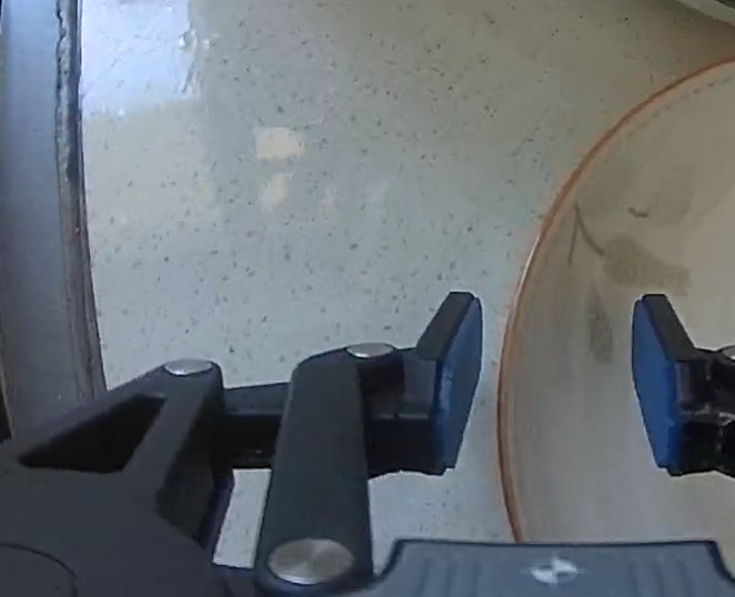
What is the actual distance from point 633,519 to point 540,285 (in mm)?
54

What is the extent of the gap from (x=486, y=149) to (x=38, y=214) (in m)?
0.112

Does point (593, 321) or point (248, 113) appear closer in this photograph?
point (593, 321)

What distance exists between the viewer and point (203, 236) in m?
0.192

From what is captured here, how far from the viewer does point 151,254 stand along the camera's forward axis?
19.0cm

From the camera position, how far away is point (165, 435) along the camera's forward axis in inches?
3.42

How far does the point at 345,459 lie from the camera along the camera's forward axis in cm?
8.3

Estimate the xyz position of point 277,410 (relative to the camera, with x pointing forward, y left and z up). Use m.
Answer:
(0.101, 0.011, -0.014)

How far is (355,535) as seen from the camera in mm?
71

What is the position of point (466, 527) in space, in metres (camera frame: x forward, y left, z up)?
(0.171, -0.019, -0.049)

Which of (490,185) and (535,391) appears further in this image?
(490,185)

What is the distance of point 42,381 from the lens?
0.179 meters

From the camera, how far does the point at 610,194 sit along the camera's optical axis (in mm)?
170

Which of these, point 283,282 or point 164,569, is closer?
point 164,569

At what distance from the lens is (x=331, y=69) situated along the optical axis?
0.678 feet

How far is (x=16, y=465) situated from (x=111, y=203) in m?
0.124

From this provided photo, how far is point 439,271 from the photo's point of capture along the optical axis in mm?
191

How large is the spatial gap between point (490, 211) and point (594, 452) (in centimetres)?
6.5

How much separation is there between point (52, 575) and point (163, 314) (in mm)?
125

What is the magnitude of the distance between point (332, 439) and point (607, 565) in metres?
0.033

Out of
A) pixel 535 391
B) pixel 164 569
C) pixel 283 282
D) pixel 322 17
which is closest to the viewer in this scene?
pixel 164 569

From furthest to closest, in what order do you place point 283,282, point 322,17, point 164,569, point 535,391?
point 322,17, point 283,282, point 535,391, point 164,569

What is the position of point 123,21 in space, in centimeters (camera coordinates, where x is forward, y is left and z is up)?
(20.9, 6.8, 7.0)
